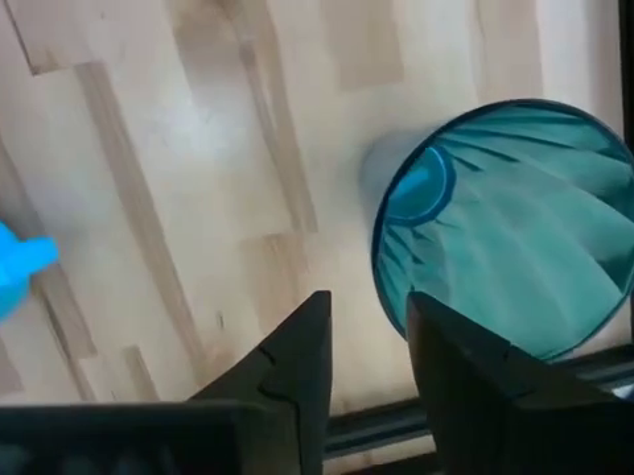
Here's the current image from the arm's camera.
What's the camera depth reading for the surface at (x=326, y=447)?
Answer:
12.8 inches.
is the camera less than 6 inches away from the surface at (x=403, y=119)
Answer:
No.
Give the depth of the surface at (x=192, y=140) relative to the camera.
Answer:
10.8 inches.
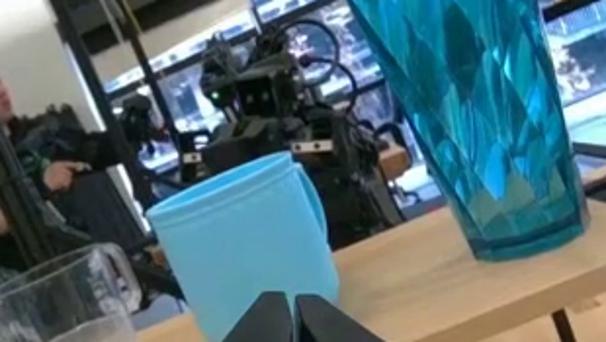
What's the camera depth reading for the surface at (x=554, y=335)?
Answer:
20.2 inches.
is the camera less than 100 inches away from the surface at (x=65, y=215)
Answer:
Yes.
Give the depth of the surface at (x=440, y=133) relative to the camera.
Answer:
12.8 inches.
